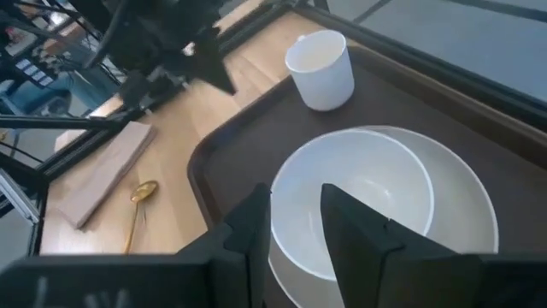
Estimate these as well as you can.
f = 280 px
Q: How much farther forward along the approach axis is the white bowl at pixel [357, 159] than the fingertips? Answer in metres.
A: 0.189
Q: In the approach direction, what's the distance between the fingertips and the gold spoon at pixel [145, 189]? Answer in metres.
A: 0.334
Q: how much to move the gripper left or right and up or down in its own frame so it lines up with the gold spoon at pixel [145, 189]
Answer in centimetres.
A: 23.4 left and 17.4 down
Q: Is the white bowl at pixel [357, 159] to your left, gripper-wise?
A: No.
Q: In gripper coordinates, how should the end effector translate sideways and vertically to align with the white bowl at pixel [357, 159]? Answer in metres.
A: 0.085 right and 0.059 down
